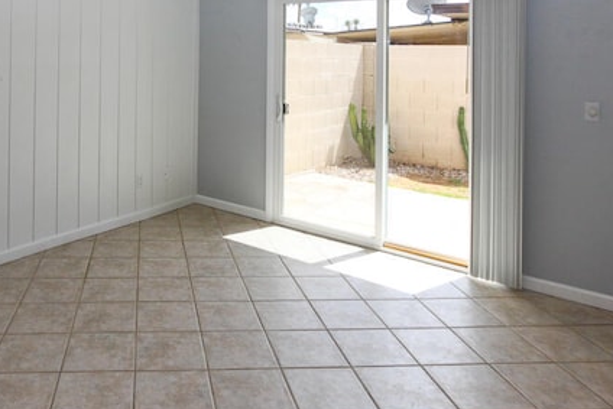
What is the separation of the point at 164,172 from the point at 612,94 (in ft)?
12.2

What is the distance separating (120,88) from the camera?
4866 millimetres

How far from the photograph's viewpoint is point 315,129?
16.5 feet

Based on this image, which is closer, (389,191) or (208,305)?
(208,305)

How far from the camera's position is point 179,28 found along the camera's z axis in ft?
17.6

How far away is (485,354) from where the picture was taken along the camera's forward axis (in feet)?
9.60

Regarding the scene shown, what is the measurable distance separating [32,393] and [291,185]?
307 centimetres

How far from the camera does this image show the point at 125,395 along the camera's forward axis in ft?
8.23

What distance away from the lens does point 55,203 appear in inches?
176

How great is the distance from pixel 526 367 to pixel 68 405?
1.99 m

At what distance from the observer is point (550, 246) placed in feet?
12.2

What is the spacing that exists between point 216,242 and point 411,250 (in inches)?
59.3

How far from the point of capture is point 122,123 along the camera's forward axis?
495cm

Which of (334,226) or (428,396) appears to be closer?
(428,396)

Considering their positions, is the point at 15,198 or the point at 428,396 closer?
the point at 428,396

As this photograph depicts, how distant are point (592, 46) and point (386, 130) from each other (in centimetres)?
152

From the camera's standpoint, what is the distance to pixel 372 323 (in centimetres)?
329

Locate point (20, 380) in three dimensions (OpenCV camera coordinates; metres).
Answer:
(-1.21, 0.74, 2.60)

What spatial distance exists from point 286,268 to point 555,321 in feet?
5.69

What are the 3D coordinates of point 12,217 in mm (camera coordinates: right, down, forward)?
(-2022, 86, 4156)

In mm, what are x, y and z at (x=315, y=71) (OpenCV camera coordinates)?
(80, -1125, 4993)

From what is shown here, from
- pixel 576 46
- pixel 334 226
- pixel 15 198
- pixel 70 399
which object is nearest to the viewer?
pixel 70 399

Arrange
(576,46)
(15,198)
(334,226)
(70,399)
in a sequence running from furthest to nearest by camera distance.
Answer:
(334,226)
(15,198)
(576,46)
(70,399)
